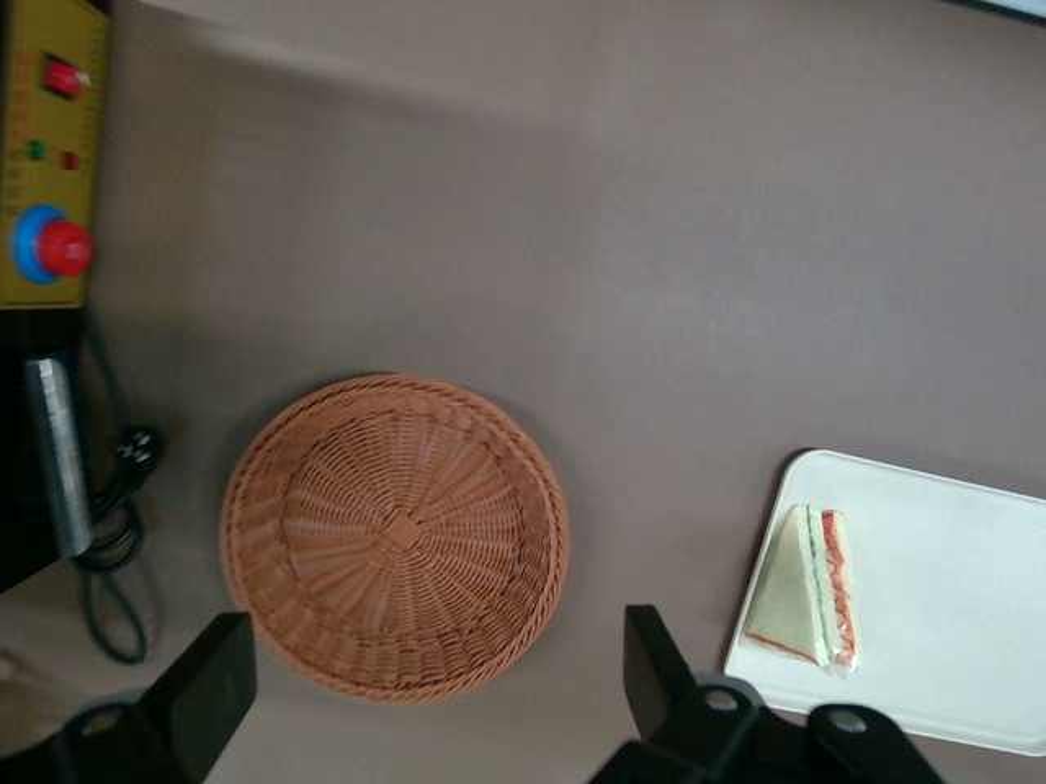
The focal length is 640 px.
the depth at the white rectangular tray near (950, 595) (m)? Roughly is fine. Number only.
0.63
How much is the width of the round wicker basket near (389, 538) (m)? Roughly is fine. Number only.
0.29
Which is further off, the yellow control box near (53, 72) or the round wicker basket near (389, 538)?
round wicker basket
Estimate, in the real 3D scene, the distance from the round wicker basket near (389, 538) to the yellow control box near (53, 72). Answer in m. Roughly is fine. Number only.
0.43
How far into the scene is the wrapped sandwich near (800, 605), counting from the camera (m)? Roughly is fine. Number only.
0.60
